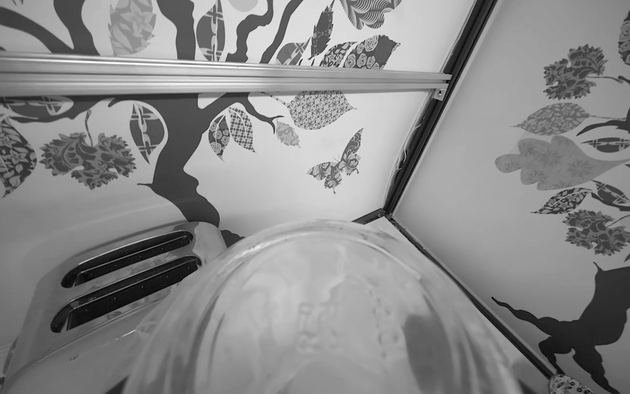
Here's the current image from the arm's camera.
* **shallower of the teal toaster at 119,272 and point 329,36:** teal toaster at 119,272
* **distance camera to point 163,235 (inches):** 14
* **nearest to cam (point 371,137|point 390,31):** point 390,31
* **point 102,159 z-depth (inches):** 12
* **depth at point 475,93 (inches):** 22
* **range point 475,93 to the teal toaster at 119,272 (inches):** 31
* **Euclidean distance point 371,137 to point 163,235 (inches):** 20
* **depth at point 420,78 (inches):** 20
